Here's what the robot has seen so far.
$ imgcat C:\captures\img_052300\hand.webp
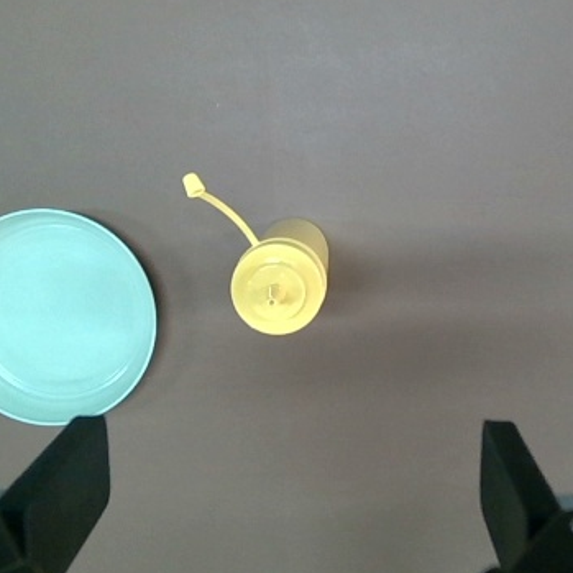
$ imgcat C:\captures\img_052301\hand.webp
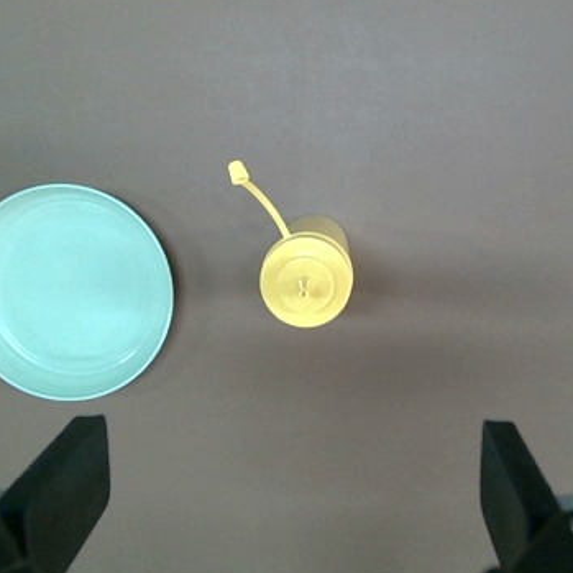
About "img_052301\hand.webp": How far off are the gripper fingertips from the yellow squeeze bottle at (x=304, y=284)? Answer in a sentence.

I estimate 251 mm.

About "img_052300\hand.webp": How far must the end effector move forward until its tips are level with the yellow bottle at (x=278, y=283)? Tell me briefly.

246 mm along the approach axis.

